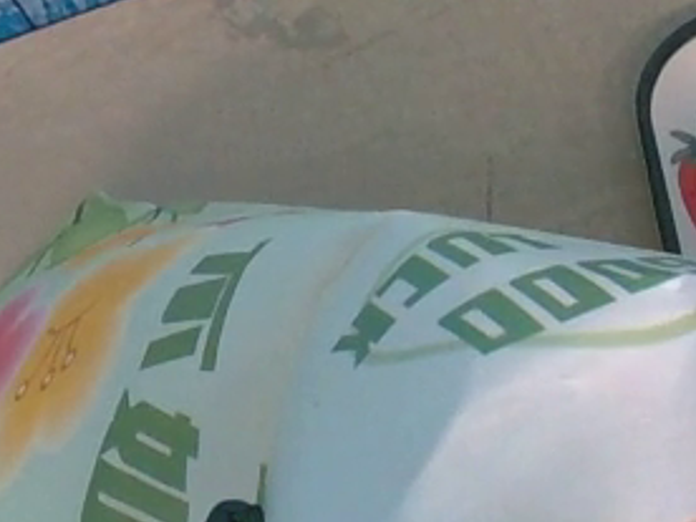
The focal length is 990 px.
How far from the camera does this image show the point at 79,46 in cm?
44.5

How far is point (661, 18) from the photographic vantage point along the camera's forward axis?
393 mm

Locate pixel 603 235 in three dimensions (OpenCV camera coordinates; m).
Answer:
(0.090, -0.009, 0.360)

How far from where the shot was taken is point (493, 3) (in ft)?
1.349

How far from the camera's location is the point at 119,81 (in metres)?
0.432

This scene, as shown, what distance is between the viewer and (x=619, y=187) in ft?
1.205

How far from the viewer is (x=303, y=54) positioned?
41.9 cm

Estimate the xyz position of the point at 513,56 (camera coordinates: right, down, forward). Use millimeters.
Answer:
(66, -82, 399)

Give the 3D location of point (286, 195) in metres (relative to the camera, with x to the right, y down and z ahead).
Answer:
(-0.025, -0.026, 0.393)

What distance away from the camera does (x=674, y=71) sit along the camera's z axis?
1.205 ft

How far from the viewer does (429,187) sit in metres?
0.381

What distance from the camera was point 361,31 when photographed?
417 millimetres
